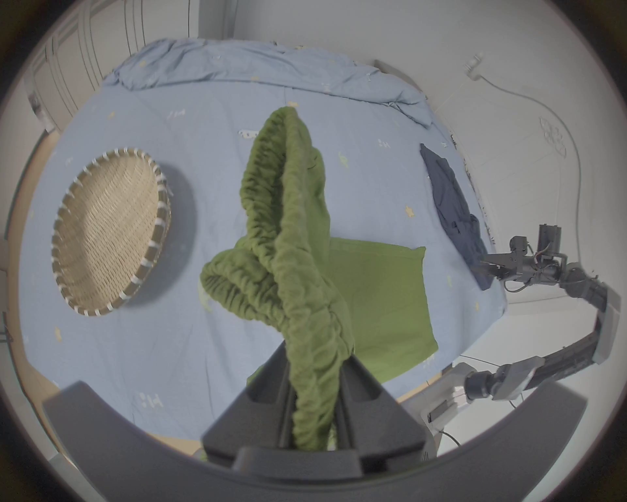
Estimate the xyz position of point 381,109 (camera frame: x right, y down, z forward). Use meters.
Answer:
(0.282, -0.586, 0.543)

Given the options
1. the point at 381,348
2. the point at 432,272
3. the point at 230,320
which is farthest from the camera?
the point at 432,272

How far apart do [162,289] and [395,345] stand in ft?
1.447

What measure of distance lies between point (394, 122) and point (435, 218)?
43.2 centimetres

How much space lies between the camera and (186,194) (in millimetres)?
260

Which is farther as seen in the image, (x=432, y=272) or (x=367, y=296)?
(x=432, y=272)

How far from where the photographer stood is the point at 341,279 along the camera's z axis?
29.9 cm

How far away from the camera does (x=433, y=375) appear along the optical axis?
0.326 metres

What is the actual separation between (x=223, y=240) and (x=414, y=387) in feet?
1.756

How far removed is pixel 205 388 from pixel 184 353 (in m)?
0.067

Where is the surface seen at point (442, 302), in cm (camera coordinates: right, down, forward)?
(35.7, 14.3, 38.6)

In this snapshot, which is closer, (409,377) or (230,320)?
(230,320)

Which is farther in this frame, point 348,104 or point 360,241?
point 348,104

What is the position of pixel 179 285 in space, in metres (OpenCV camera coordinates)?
(-0.218, 0.056, 0.227)

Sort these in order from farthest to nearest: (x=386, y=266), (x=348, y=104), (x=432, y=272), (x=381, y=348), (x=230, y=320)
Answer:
(x=348, y=104) → (x=432, y=272) → (x=386, y=266) → (x=381, y=348) → (x=230, y=320)

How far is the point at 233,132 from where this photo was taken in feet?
1.041

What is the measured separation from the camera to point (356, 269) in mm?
317

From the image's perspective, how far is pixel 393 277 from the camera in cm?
34.4

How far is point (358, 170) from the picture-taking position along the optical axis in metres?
0.397

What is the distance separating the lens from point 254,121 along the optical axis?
0.342 metres

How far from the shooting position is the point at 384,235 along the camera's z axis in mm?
373

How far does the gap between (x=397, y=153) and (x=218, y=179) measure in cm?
53.7

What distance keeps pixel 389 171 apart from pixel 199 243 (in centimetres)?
50.0
